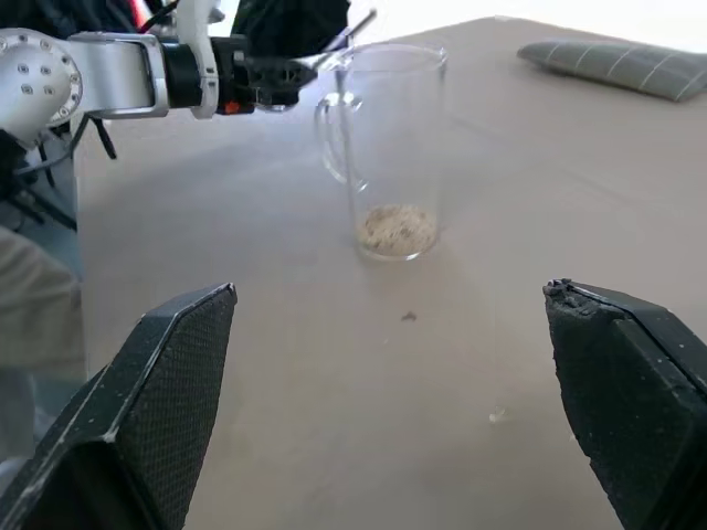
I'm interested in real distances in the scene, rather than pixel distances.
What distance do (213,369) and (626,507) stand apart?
7.6 centimetres

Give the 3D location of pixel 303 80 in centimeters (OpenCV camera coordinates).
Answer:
(-4.1, -16.8, 39.5)

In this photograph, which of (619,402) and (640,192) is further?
(640,192)

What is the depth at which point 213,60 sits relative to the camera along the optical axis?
36.0 centimetres

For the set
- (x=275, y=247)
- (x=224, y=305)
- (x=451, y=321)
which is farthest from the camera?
(x=275, y=247)

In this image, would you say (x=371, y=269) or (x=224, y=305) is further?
(x=371, y=269)

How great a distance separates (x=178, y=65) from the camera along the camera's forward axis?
1.157 feet

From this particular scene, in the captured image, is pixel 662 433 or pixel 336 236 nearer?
pixel 662 433

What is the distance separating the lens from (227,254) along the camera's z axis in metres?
0.333

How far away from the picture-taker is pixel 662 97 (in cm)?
47.0

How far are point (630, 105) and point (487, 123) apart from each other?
15.5 cm

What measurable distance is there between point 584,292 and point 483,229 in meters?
0.240

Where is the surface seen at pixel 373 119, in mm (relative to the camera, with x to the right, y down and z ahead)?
(15, -82, 248)

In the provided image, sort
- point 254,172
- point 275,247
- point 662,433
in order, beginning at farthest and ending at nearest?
point 254,172, point 275,247, point 662,433

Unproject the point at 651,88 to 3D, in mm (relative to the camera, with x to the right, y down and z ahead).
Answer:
(331, -192, 471)

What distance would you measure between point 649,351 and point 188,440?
0.074 m

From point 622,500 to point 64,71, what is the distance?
389 millimetres

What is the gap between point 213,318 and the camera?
0.288 ft

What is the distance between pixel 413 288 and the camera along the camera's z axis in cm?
28.1

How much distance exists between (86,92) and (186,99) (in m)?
0.073

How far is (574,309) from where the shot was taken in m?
0.087

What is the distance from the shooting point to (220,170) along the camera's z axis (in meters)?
0.444

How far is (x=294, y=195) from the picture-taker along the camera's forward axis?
1.277ft
